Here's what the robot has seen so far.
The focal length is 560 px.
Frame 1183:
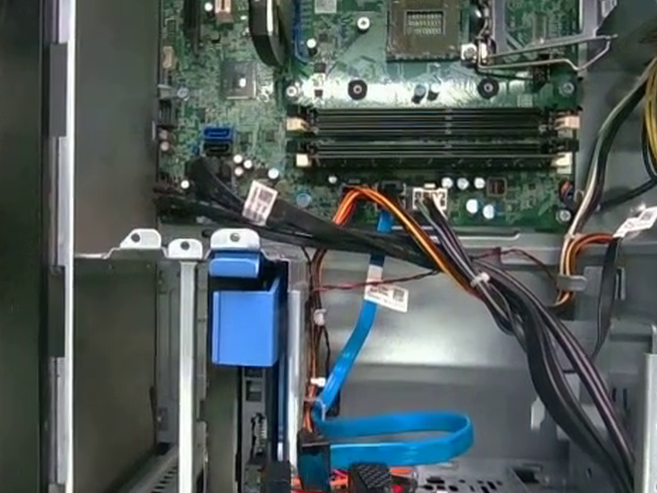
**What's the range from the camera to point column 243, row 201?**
27.0 cm.

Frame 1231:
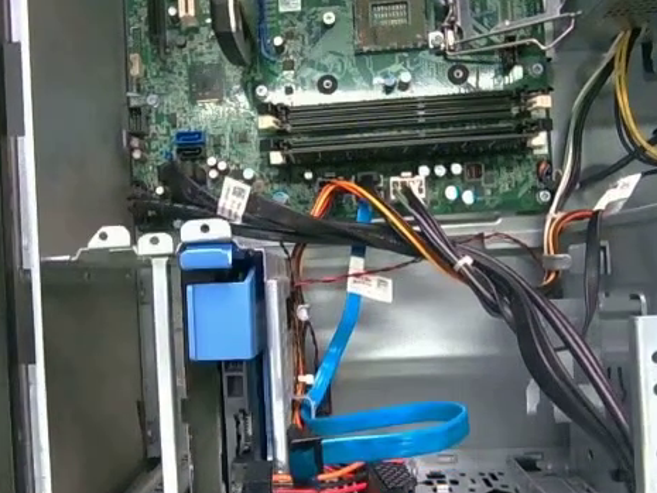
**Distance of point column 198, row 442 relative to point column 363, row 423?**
7.0 cm.

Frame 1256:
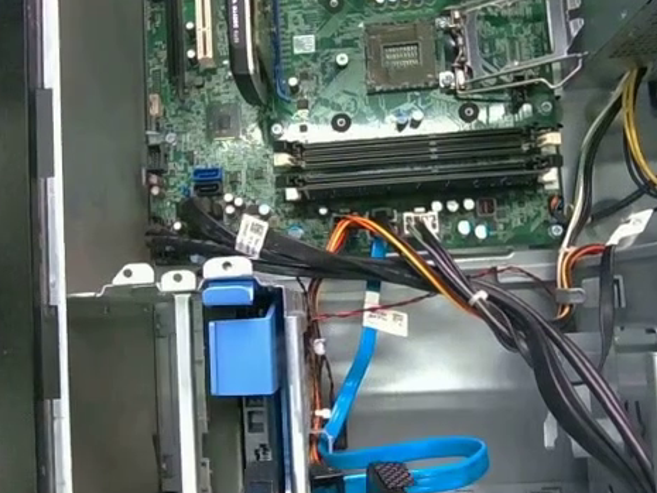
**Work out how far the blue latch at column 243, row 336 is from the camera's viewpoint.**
19.2 cm.

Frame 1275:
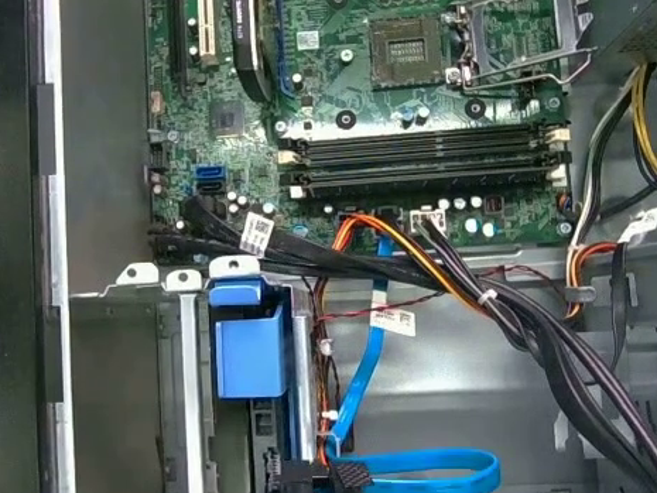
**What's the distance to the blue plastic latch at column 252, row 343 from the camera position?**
18.7 cm.

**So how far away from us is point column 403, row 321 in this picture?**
28.2 cm.

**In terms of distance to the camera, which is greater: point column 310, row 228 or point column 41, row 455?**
Point column 310, row 228.

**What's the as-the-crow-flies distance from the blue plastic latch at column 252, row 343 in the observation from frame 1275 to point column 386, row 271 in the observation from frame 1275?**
10.3 cm.

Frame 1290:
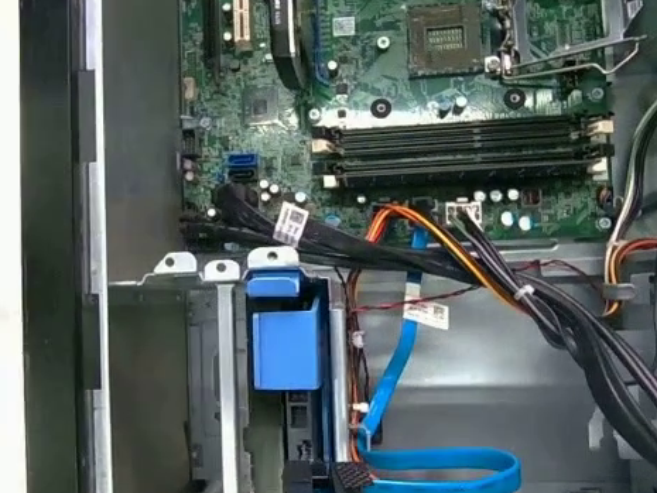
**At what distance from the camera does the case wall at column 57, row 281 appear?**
17.6 cm.

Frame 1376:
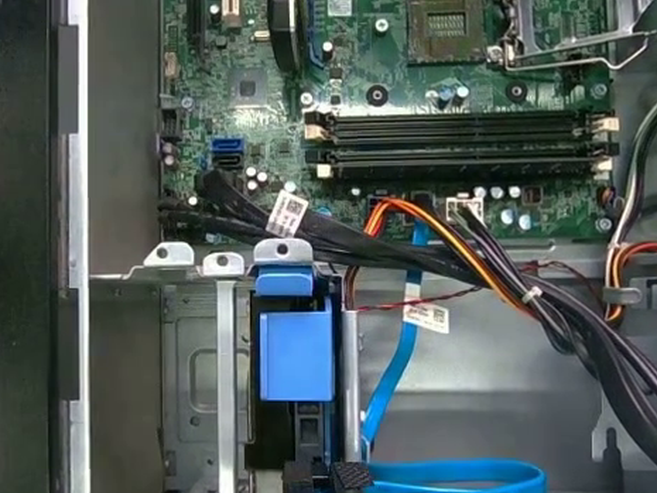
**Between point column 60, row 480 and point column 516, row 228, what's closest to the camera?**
Point column 60, row 480.

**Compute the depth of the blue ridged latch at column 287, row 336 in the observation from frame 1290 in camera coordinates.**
18.7 cm.

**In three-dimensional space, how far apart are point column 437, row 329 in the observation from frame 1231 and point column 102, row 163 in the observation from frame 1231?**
21.3 cm.

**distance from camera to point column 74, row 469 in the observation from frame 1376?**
15.1 cm.

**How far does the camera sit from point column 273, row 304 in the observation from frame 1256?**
20.9 cm.

